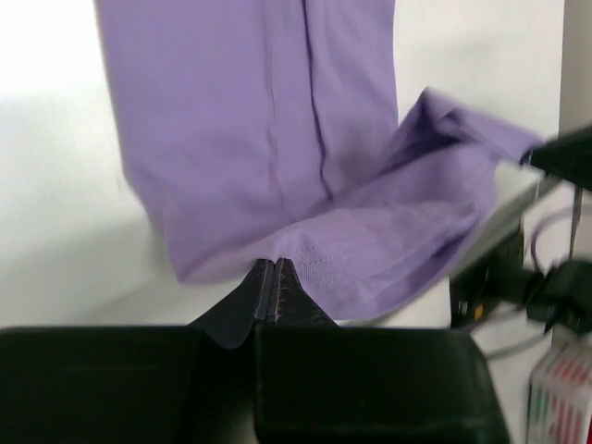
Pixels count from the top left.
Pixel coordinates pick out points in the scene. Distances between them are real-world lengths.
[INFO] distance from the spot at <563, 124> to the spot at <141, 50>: 25.6 inches.
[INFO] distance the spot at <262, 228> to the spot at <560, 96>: 21.7 inches.
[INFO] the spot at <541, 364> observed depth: 28.3 inches.
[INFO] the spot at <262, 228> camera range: 11.4 inches.
